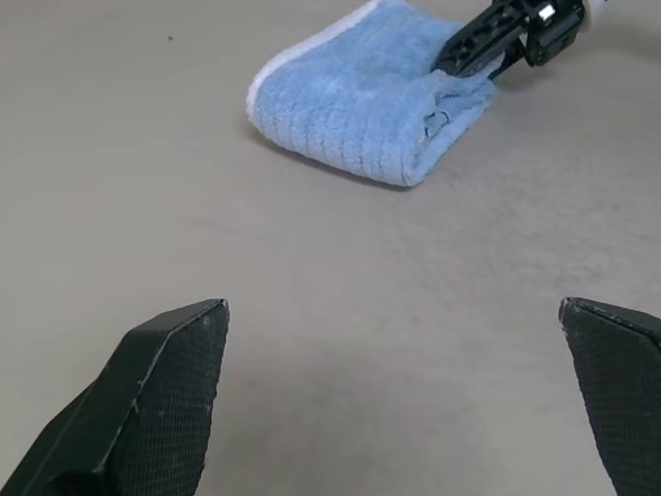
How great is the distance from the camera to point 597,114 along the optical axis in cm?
31.2

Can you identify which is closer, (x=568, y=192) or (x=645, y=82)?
(x=568, y=192)

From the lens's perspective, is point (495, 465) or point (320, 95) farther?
point (320, 95)

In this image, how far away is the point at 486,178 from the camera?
27.4cm

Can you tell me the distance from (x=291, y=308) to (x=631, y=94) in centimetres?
26.4

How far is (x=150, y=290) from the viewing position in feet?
0.771

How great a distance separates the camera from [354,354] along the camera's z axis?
20.1 cm

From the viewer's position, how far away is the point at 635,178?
26.6 cm

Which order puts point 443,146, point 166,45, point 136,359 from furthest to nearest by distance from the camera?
point 166,45 > point 443,146 > point 136,359

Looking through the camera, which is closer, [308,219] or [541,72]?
[308,219]

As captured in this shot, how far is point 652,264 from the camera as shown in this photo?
0.222m

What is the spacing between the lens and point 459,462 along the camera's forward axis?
0.164 metres

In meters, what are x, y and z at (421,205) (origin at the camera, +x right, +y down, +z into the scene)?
(0.046, -0.021, 0.261)

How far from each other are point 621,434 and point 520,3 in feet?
0.992

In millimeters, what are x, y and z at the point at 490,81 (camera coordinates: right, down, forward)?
(105, -109, 339)

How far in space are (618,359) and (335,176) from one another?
0.216 m

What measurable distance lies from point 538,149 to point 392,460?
201 mm

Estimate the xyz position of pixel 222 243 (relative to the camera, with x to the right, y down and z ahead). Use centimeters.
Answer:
(-5.2, -0.2, 25.4)

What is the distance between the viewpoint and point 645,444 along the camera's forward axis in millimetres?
73

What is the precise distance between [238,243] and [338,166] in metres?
0.072

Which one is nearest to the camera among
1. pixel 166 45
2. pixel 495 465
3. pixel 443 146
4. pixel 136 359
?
pixel 136 359

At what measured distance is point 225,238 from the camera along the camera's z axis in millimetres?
257
